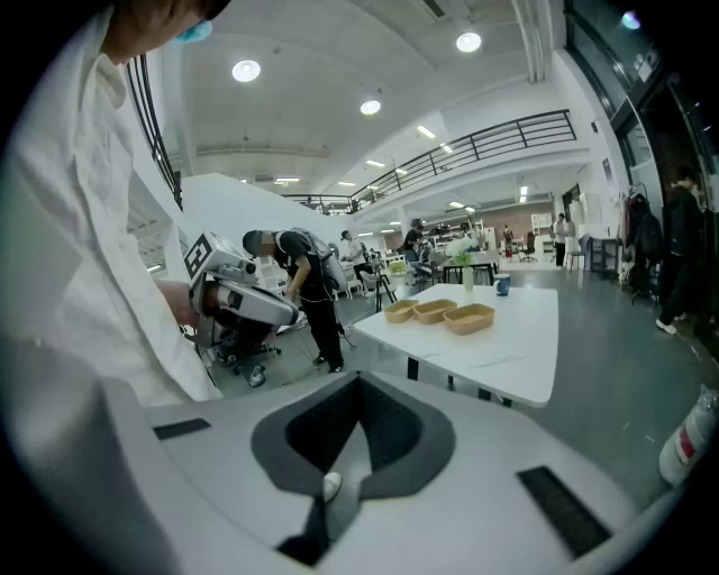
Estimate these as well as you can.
### Distance of the point at (243, 371) from the lens?
1.71 metres

### Say which is nearer to the lens: the point at (311, 355) or the point at (508, 364).
the point at (508, 364)

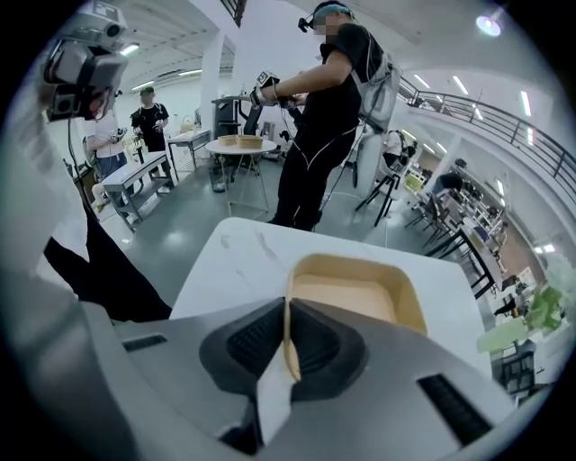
### Distance of the point at (235, 278) from the lens?
0.15 metres

### Say which is nearer to the lens: the point at (232, 121) or the point at (371, 252).
the point at (371, 252)

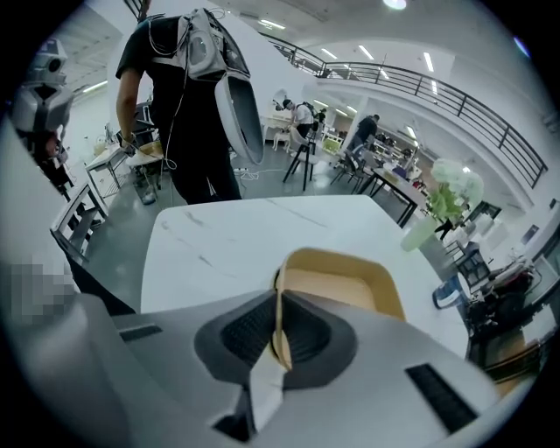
### Distance of the point at (265, 185) from the lens?
1.82 metres

### Say which is nearer to the lens: the point at (373, 258) or the point at (344, 284).
the point at (344, 284)

